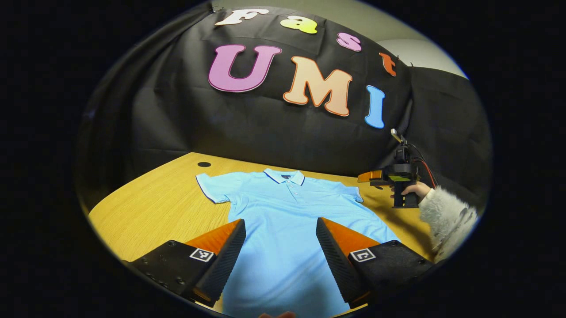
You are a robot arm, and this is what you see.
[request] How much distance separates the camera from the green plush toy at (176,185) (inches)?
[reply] not in this picture
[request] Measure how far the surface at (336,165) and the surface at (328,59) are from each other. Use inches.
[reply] 25.3
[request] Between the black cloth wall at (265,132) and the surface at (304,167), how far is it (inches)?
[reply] 10.1
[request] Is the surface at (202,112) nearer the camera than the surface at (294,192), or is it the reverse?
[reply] surface at (294,192)
